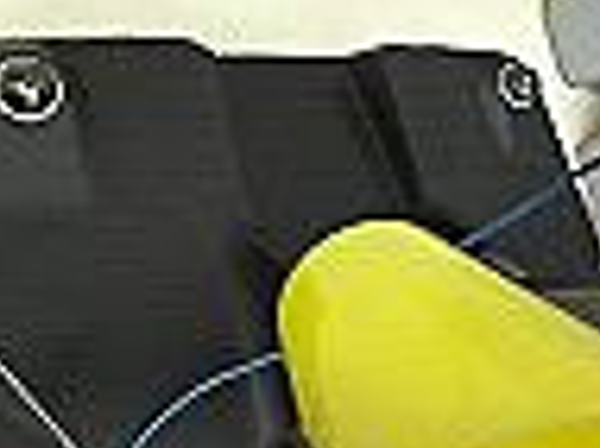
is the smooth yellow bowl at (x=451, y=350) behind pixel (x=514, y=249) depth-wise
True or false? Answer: False
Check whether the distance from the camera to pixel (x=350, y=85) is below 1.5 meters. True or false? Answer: True
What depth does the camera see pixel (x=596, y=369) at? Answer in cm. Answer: Approx. 16.5 centimeters
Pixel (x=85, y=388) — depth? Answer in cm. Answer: Approx. 38.5 centimeters
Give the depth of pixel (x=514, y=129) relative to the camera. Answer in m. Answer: Approx. 0.691 meters
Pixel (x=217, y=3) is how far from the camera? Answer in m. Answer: Approx. 0.841 meters
